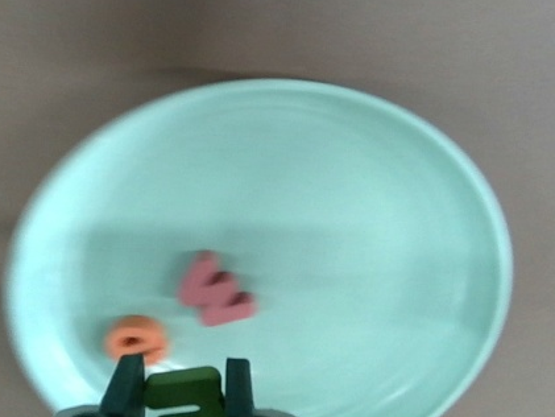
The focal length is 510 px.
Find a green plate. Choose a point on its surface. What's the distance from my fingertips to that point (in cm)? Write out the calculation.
Where the fingertips would meet: pixel (187, 387), depth ≈ 16.4 cm
Green plate: pixel (344, 211), depth ≈ 20.7 cm
Ahead = object depth − fingertip depth = 20.7 − 16.4 = 4.3 cm
Right of the fingertips ≈ 6.1 cm
Down from the fingertips ≈ -5.5 cm
Total distance = √(ahead² + right² + down²) = √(4.3² + 6.1² + (-5.5)²) = 9.3 cm
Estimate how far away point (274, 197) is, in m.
0.204
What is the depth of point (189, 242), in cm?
21.2
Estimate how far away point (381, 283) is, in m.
0.222
